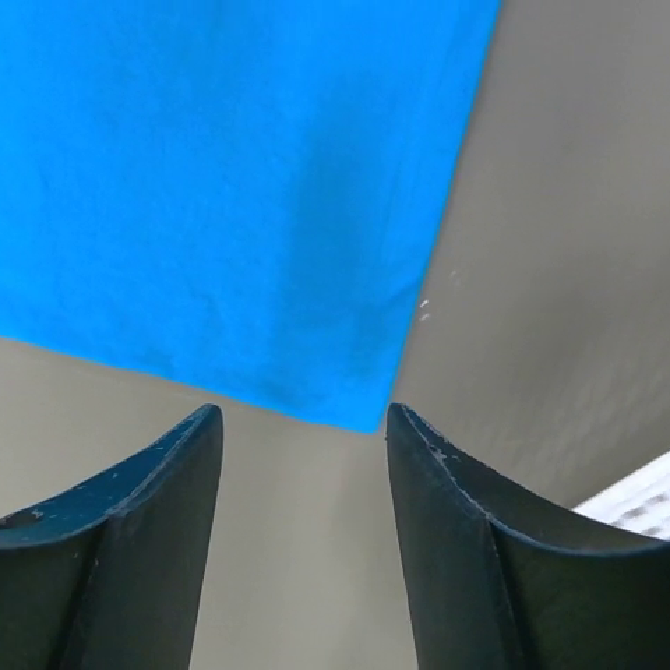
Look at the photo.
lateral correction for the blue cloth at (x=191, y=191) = Left
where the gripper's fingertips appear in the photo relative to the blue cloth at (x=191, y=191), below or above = Below
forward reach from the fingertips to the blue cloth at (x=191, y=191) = 88 mm
